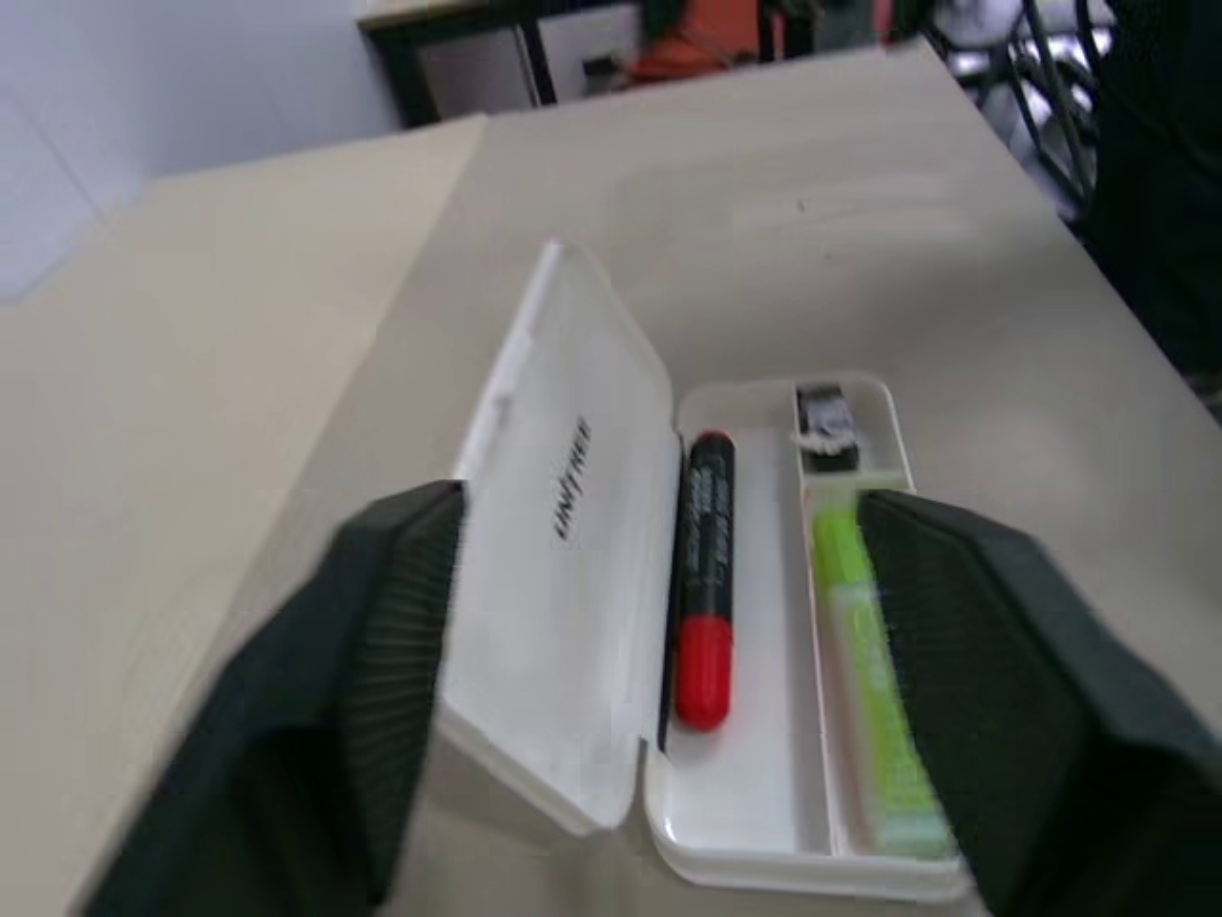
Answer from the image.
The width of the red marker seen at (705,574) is 1.9 centimetres.
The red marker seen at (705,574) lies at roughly 24.6 centimetres from the camera.
